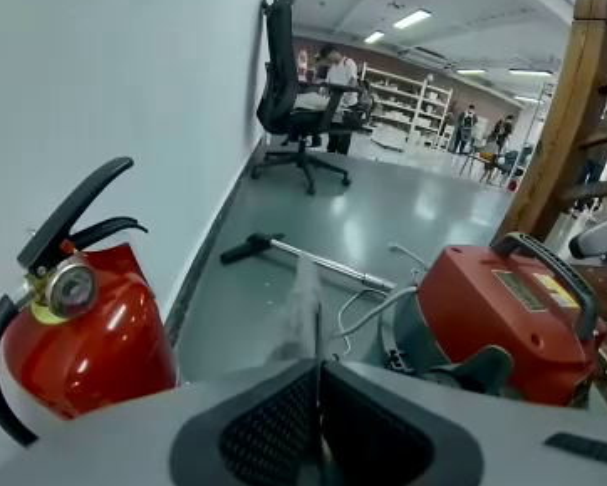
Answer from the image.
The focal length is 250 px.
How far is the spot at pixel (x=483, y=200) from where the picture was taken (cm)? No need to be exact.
~220 cm
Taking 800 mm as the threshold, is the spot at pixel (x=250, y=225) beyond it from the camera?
yes
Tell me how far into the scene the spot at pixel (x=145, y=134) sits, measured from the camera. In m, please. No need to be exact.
~0.37 m
